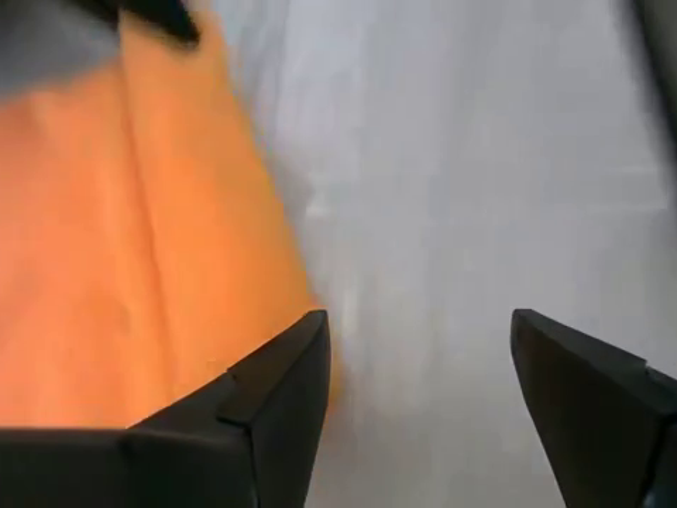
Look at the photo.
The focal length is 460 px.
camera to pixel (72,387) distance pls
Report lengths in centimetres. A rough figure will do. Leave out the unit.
15
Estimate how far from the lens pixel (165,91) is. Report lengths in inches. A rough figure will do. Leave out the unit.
7
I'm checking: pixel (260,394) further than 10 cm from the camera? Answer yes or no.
No.
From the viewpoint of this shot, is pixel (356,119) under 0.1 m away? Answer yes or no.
No.
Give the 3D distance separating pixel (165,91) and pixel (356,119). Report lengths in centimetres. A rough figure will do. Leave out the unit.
7
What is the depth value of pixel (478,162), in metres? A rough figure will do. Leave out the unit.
0.18
